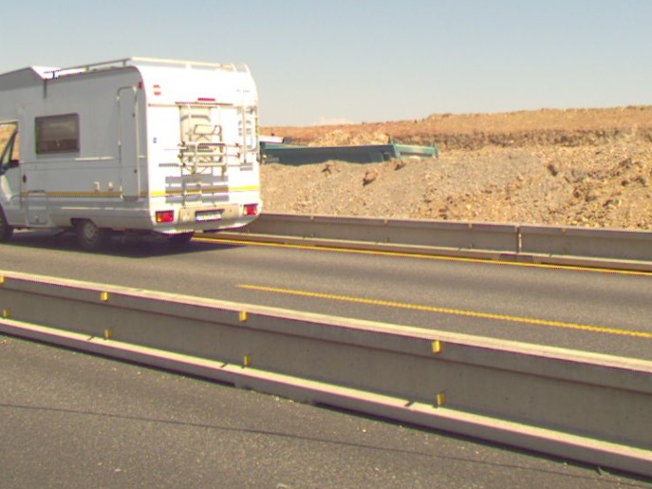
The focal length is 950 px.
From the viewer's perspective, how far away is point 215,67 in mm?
13319

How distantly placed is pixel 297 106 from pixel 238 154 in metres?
1.65

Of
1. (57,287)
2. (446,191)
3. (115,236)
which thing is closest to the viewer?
(57,287)

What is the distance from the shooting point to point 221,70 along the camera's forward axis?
1335 centimetres

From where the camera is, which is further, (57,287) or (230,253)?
(230,253)

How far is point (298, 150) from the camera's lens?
14347 mm

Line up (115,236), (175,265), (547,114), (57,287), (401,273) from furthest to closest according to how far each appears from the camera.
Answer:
1. (547,114)
2. (115,236)
3. (175,265)
4. (401,273)
5. (57,287)

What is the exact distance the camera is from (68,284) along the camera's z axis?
440 inches

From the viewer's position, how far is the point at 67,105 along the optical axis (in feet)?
48.2

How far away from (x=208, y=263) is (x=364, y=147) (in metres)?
17.9

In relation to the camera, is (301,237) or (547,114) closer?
(301,237)

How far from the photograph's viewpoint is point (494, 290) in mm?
10341

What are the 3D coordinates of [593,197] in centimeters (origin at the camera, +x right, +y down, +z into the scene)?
(519, -88, 1838)

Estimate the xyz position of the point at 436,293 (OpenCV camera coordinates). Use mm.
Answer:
(1151, 485, 9993)

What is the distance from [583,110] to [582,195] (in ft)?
89.9

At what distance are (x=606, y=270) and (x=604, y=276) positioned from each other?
0.67m

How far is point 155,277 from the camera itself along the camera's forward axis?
11.7 meters

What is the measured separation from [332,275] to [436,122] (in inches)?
1543

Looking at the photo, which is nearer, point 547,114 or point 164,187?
point 164,187

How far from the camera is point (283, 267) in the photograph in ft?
41.7

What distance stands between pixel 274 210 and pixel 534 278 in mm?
4340

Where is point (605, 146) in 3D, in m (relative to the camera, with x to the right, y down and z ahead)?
(12.42, -4.23, 41.84)

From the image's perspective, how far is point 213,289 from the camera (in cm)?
1075
